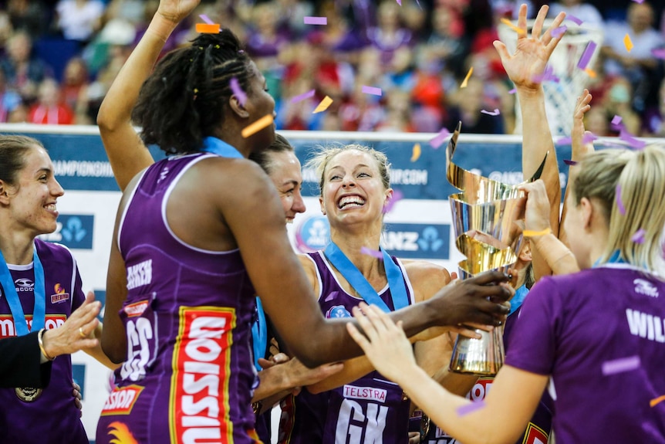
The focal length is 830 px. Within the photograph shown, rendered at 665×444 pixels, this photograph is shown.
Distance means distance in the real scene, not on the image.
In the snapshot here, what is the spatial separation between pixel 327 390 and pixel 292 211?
0.79m

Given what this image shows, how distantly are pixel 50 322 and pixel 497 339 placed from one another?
1.76 meters

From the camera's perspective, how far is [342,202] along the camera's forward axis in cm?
347

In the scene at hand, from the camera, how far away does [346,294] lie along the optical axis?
3301 mm

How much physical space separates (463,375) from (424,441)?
2.12 ft

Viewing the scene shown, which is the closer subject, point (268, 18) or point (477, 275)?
point (477, 275)

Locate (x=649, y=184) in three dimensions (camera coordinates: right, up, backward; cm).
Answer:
(81, 10, -212)

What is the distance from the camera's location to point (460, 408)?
2.12 m

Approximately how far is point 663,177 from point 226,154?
1.16 meters

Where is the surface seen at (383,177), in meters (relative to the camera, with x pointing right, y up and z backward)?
(0.22, 0.20, -3.67)

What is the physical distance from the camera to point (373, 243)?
11.6ft

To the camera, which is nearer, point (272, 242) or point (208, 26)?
point (272, 242)

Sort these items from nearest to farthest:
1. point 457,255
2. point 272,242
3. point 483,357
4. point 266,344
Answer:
point 272,242 → point 483,357 → point 266,344 → point 457,255

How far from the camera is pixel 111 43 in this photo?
9000 mm

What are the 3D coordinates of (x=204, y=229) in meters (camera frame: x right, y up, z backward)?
(-0.33, -0.02, -2.19)

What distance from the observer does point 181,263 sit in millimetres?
2191

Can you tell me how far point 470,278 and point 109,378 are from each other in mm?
2761

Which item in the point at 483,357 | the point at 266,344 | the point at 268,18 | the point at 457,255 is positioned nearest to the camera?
the point at 483,357

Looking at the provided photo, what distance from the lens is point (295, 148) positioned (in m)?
4.84

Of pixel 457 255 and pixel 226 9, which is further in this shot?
pixel 226 9

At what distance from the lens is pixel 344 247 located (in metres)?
3.53

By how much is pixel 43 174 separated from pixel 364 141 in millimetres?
1942

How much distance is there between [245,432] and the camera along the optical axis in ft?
7.39
